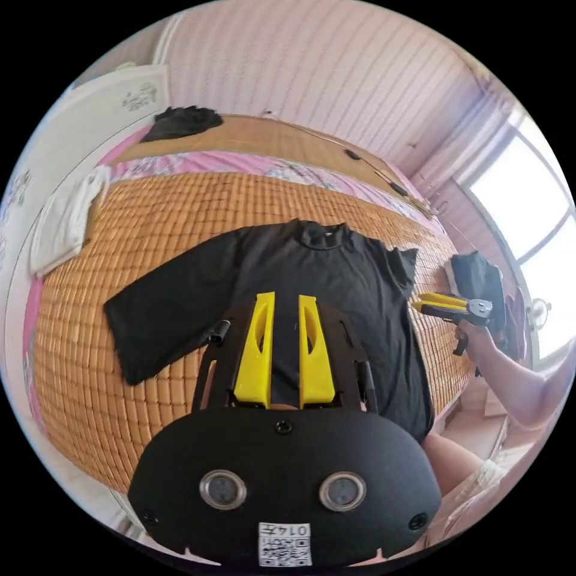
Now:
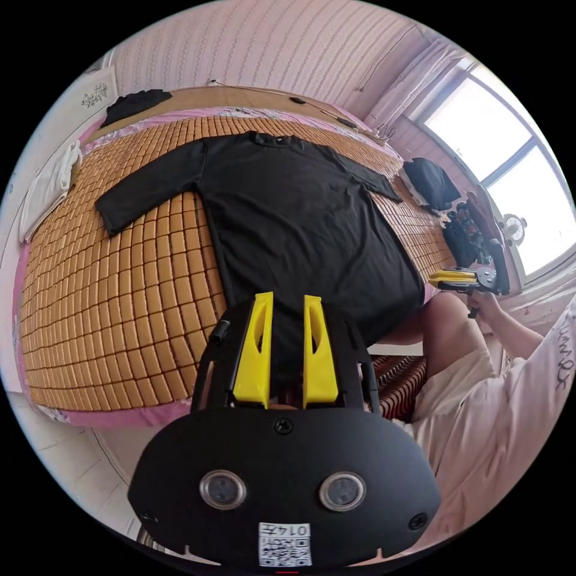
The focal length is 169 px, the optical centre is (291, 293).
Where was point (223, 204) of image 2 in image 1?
hidden
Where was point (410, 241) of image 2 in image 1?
[436, 373]
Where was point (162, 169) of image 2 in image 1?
[188, 281]
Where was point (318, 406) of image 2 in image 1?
on the gripper
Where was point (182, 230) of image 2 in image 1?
hidden
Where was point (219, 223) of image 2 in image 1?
hidden
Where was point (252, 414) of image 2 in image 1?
on the gripper
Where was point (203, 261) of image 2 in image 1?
hidden
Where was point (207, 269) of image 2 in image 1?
hidden
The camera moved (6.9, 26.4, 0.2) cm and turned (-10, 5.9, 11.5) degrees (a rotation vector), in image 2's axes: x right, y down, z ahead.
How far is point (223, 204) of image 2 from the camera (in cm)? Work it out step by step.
Match in image 1: hidden, so can't triangulate
Estimated depth ≈ 28.3 cm
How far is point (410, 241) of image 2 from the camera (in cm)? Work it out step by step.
Match in image 1: (436, 373)
Lens distortion: too large to triangulate
Estimated depth ≈ 47.1 cm
